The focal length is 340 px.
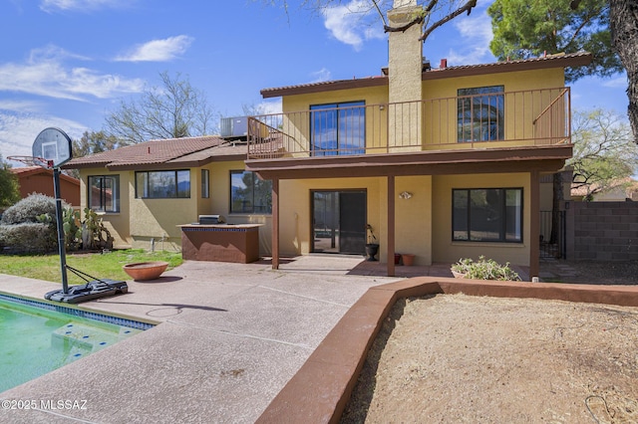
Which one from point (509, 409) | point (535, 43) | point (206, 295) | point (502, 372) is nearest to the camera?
point (509, 409)

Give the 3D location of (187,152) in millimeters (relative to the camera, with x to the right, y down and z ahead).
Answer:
(-5264, -2382, 13727)

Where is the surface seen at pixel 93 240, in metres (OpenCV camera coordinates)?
(-9.06, 1.14, 13.71)

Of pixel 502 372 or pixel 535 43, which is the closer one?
pixel 502 372

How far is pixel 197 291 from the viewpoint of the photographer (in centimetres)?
694

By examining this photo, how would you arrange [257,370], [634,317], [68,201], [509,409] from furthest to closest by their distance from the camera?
[68,201] > [634,317] > [257,370] > [509,409]

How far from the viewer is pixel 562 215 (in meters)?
11.2

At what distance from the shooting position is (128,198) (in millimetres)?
14289

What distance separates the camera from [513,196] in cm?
995

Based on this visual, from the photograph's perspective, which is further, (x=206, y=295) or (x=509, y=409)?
(x=206, y=295)

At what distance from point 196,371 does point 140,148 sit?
620 inches

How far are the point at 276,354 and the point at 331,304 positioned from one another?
218 cm

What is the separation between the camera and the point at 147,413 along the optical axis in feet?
9.13

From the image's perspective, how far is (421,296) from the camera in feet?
18.5

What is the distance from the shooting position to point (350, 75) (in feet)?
34.9

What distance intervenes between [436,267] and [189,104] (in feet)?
85.3

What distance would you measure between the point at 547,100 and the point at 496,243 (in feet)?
13.6

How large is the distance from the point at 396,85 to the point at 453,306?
23.2ft

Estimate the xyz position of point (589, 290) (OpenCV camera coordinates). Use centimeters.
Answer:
(405, 117, 511)

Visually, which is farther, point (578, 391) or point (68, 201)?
point (68, 201)

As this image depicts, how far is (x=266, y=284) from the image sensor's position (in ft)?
24.8

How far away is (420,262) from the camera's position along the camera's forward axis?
32.8 feet

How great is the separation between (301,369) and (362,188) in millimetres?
8545
